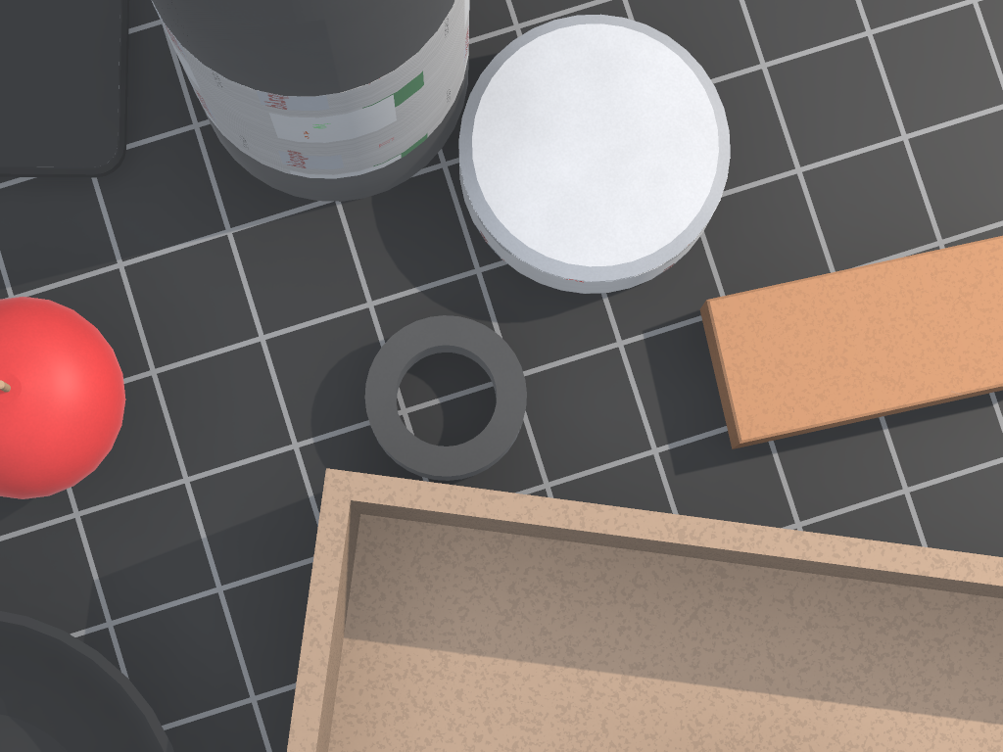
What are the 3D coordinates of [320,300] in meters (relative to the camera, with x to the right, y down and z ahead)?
(-0.058, -0.024, 0.818)

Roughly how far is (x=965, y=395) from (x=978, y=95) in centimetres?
10.3

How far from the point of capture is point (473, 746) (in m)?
0.800

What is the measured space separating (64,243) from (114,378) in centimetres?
6.5

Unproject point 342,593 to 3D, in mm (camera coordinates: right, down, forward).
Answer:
(-48, 65, 759)

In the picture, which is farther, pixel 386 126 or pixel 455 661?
pixel 455 661

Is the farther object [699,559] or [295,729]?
[699,559]

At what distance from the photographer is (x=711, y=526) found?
2.418ft

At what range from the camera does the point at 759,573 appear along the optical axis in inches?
31.80

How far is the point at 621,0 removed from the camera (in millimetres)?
831

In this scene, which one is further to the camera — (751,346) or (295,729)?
(751,346)

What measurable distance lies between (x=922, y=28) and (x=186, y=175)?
0.245 m

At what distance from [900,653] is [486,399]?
0.155 m

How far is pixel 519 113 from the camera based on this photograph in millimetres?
790

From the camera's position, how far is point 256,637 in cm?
80.6

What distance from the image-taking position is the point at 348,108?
68.8 cm

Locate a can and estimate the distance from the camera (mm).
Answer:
[593,153], 789 mm

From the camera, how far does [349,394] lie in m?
0.815
